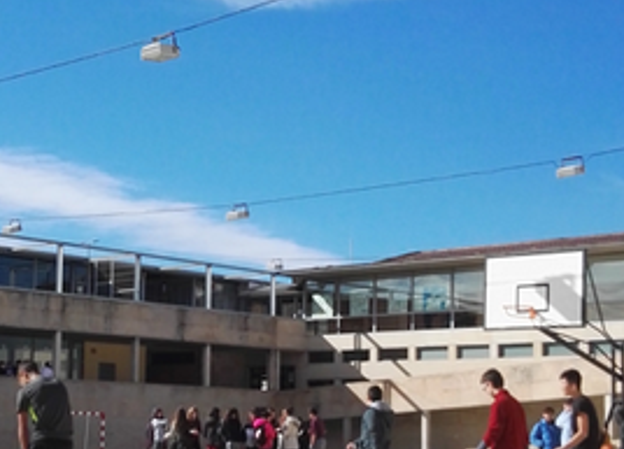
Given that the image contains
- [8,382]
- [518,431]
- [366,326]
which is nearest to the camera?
[518,431]

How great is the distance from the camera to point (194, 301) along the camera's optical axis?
53.5 meters

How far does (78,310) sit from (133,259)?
3.46 meters

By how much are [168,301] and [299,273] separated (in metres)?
8.66

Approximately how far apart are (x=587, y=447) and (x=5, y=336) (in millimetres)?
36648

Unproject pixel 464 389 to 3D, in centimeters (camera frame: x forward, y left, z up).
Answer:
(4995, -554, -604)

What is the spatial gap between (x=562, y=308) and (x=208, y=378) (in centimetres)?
2223

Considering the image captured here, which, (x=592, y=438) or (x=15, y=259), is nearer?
(x=592, y=438)

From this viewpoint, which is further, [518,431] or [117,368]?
[117,368]

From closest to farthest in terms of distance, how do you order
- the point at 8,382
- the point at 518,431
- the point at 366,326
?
the point at 518,431 → the point at 8,382 → the point at 366,326

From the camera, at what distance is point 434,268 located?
2209 inches

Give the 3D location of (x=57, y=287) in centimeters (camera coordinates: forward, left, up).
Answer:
(4827, 914, -226)

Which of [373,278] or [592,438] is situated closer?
[592,438]

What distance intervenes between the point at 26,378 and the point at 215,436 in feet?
77.3

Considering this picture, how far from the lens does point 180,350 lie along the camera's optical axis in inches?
2204

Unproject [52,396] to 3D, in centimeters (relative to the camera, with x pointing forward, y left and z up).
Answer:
(1179, 228, -151)

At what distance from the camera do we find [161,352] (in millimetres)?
56672

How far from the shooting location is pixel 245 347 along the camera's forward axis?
55.1 meters

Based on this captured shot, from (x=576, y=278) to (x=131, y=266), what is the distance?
21.9m

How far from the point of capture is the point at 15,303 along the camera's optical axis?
46455 millimetres

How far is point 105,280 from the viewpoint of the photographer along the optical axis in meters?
50.2

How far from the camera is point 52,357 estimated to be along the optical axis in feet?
160

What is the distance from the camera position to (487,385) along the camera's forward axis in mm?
14428
